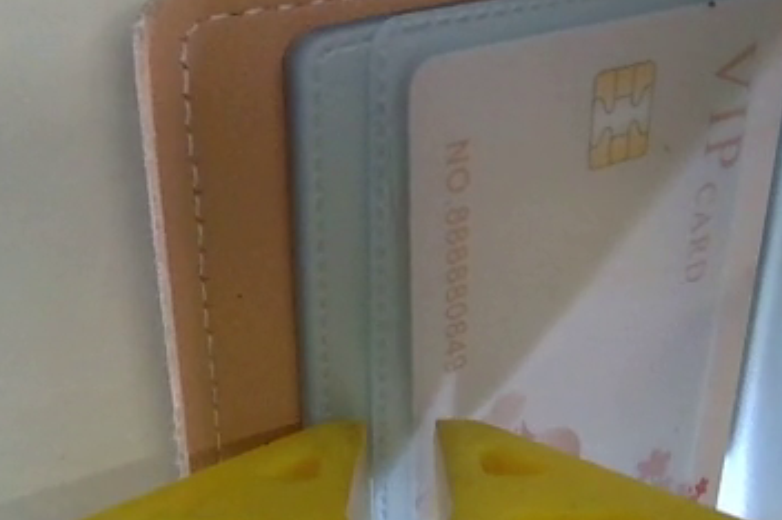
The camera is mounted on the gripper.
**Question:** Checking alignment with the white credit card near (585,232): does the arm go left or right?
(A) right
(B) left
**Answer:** (A) right

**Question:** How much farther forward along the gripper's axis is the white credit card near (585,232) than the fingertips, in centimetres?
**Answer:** 1.6 cm

